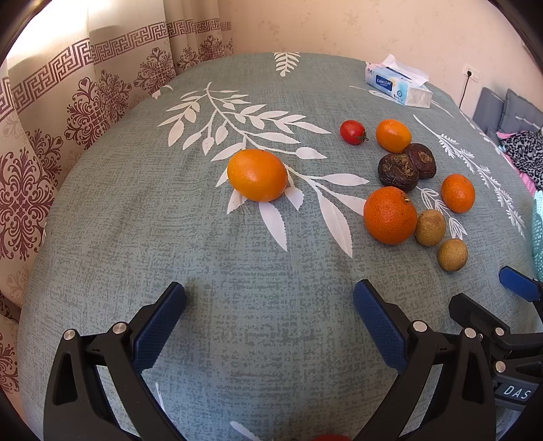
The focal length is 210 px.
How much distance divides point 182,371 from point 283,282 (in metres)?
0.08

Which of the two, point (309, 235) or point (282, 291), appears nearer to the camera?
point (282, 291)

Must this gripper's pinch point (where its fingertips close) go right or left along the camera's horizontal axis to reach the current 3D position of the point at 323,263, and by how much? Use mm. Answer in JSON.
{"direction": "right", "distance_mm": 34}

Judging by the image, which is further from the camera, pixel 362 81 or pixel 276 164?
pixel 362 81

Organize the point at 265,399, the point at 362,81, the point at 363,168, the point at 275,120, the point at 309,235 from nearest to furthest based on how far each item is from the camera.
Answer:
the point at 265,399 < the point at 309,235 < the point at 363,168 < the point at 275,120 < the point at 362,81

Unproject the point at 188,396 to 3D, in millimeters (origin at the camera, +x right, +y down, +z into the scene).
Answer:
(-43, 90, 76)

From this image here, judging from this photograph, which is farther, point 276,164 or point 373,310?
point 276,164

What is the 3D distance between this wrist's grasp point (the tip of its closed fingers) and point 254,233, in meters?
0.03

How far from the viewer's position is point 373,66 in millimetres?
305

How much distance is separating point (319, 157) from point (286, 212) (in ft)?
0.24

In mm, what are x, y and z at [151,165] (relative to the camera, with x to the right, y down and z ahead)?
(-118, -59, 180)

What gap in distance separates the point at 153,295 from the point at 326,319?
0.334 feet

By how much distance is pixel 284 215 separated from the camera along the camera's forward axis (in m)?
0.15

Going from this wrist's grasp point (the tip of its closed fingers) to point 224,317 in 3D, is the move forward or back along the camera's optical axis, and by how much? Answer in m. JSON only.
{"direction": "back", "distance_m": 0.026}

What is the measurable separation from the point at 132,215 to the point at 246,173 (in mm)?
99

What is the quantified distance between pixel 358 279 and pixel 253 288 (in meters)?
0.06

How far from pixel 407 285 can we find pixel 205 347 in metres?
0.12

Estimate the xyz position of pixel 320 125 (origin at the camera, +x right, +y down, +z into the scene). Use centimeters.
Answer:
(6.1, -11.6, 22.0)

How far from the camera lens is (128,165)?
0.18 meters

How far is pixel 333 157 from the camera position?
7.28 inches

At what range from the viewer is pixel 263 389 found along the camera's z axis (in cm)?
8.0

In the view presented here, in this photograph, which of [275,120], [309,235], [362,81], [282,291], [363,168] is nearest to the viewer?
[282,291]

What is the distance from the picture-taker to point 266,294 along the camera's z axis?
11.2 cm

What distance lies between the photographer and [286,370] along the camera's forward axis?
8.6 cm

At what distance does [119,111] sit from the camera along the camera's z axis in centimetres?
34.3

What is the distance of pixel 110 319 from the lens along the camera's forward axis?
0.10 metres

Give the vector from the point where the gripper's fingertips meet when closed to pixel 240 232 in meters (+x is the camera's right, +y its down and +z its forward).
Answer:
(-0.019, -0.029, 0.008)
